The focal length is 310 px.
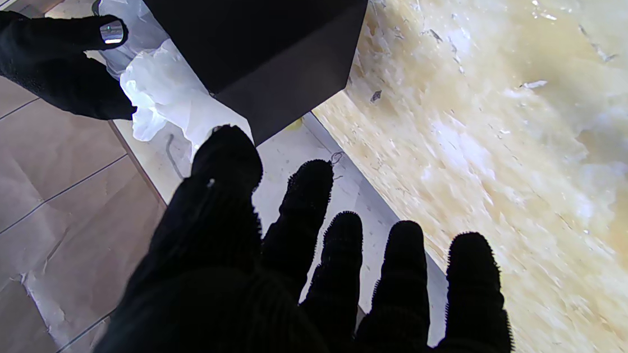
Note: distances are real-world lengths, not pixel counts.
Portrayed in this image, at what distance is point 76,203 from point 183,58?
1.443ft

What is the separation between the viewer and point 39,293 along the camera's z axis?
45.8cm

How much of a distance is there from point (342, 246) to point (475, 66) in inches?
5.93

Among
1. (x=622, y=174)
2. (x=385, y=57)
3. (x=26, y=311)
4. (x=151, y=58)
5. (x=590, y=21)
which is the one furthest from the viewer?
(x=26, y=311)

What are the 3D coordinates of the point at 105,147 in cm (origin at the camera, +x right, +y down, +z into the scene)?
(-38.8, -5.3, 55.0)

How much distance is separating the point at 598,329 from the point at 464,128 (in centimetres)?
20.3

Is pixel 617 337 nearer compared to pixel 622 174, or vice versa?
pixel 622 174

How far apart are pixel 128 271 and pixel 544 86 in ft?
1.846

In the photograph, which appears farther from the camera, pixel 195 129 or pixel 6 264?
pixel 6 264

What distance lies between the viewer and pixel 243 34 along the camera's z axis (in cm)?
23.2

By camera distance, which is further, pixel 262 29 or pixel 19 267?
pixel 19 267

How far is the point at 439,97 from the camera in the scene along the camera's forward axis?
0.250 m

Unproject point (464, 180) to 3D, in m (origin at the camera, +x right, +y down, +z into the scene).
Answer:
(0.141, 0.004, 0.294)

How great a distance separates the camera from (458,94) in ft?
0.752

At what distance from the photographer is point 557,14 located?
144 mm

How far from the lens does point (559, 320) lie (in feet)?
0.993

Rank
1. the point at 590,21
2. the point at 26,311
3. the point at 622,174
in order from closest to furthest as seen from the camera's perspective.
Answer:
the point at 590,21 → the point at 622,174 → the point at 26,311

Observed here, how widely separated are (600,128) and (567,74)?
3.3cm

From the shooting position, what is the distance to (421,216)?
434 millimetres

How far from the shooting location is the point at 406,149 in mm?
352

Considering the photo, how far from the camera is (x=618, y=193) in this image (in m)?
0.174

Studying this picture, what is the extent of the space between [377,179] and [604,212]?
0.310 meters

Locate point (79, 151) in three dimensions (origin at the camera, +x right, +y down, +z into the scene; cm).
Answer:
(-43.5, -4.7, 54.5)
